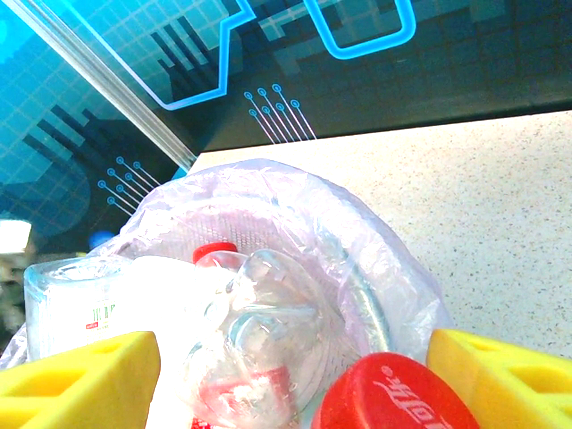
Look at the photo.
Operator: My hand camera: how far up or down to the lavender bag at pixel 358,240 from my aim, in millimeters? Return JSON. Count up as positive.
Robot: {"up_mm": 8}
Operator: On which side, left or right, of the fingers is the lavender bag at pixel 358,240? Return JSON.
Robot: {"result": "right"}
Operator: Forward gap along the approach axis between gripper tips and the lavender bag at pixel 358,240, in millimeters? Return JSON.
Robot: {"result_mm": 43}
